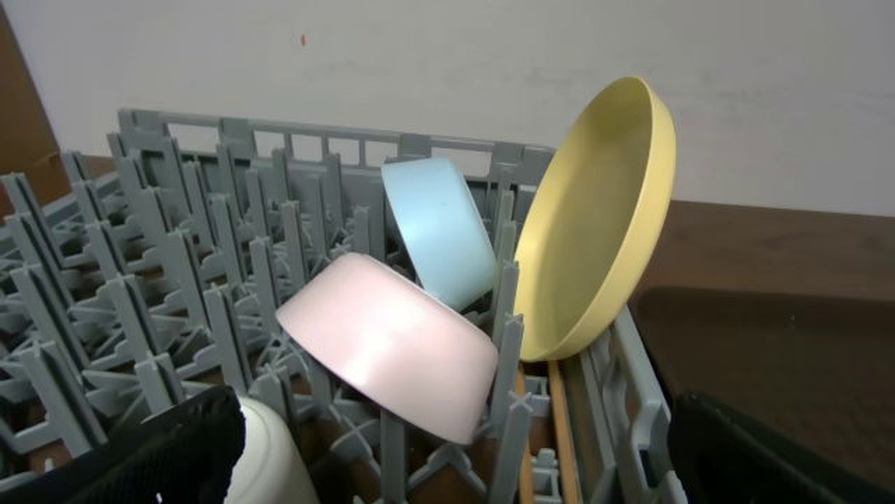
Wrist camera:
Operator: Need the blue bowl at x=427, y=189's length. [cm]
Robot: 9.9 cm
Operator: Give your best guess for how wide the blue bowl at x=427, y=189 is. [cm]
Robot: 5.0 cm
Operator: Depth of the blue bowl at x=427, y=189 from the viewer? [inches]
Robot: 11.0 in
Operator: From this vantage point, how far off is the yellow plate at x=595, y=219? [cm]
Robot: 31.3 cm
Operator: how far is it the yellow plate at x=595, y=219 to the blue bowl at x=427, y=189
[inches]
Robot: 4.7 in
